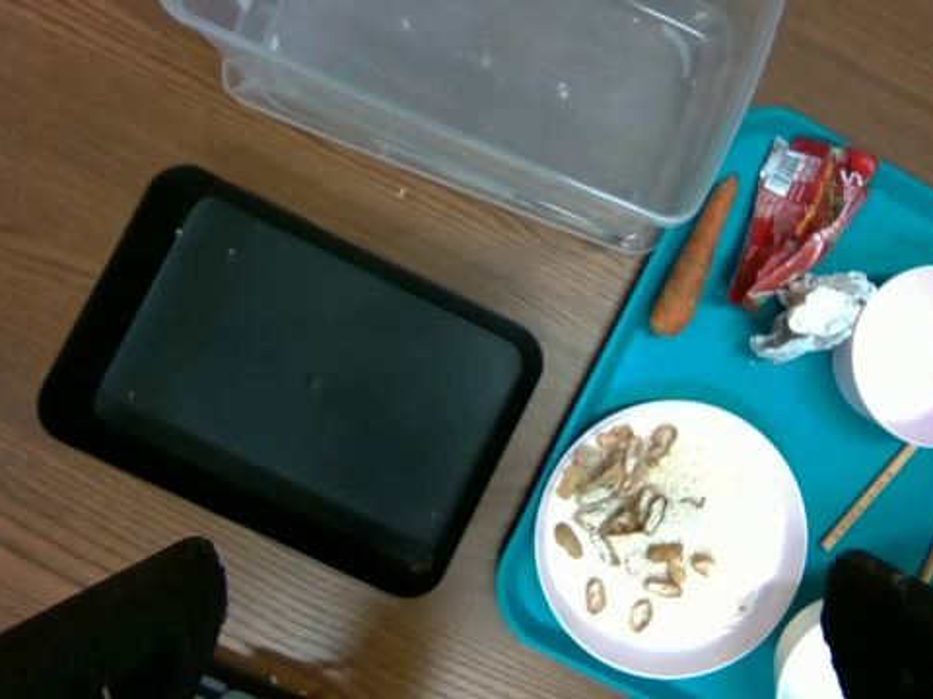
Query: Image-space vertical direction needed to move the plate at pixel (712,624) onto the red wrapper at pixel (817,173): up or down?
Result: up
Query: which way from the red wrapper at pixel (817,173) is the gripper in the image, left or right?
Result: left
Query: In the photo, do the fingertips sit to the right or to the left of the plate at pixel (712,624)?
Result: left
